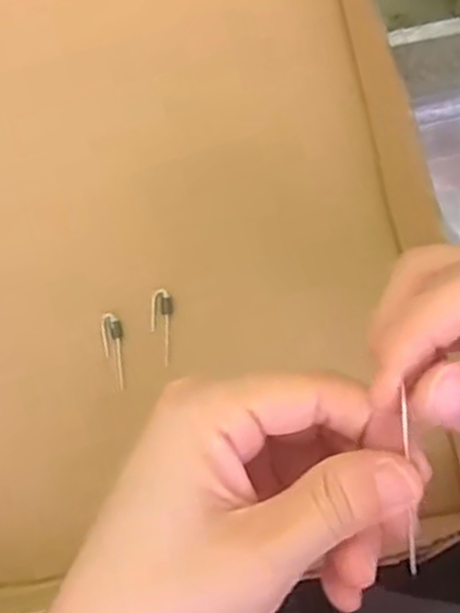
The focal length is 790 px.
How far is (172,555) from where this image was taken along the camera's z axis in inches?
8.28

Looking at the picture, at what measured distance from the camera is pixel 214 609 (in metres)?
0.21

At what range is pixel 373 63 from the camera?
0.37 m

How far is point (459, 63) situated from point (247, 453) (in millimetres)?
256

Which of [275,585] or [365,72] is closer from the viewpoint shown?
[275,585]

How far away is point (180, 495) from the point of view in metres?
0.21

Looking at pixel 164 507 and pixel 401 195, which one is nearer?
pixel 164 507

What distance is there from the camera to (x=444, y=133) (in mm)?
490

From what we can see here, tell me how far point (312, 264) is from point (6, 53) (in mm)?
195

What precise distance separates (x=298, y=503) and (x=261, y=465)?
0.03 meters

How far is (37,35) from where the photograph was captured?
1.330 ft

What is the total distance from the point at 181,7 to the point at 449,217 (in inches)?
7.11

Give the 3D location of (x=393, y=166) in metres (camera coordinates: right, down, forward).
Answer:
(0.074, -0.064, 0.358)

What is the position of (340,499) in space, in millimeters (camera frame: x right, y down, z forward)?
(29, 51, 214)

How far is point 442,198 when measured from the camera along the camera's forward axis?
1.365 feet

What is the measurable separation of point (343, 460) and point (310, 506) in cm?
1.5

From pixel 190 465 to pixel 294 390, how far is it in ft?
0.12

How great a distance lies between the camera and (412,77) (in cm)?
38.3

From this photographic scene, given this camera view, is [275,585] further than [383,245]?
No

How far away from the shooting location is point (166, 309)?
350 millimetres

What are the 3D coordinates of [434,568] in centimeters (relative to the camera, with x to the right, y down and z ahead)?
(14.6, 18.7, 57.9)
